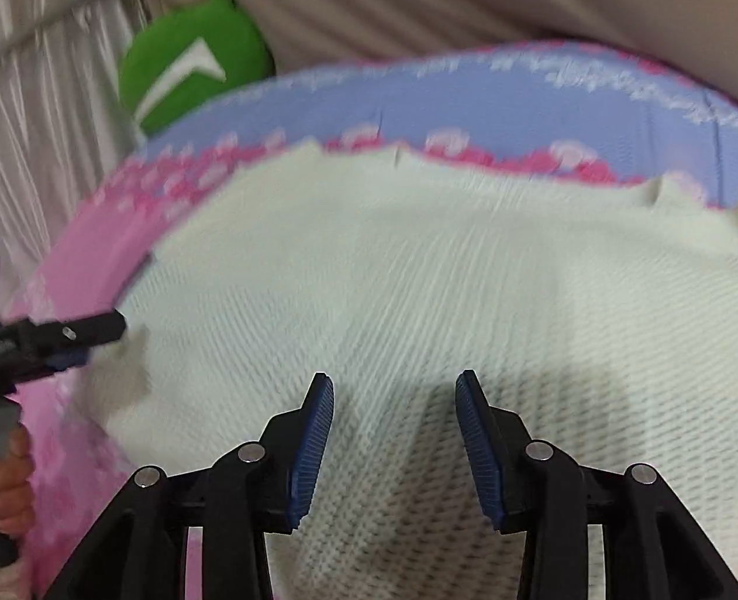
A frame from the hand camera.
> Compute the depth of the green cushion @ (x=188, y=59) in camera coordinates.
About 506 millimeters
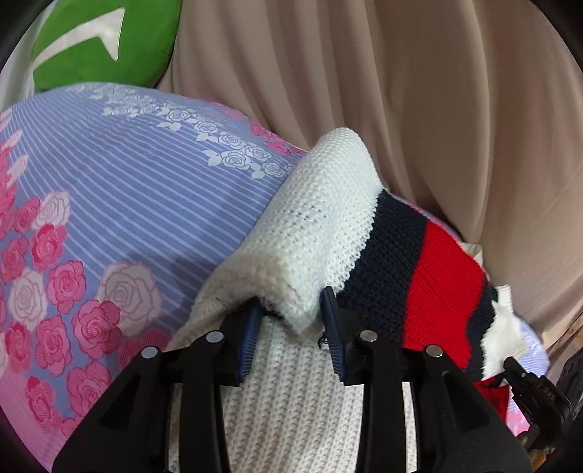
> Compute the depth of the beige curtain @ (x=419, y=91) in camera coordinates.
About 186 millimeters
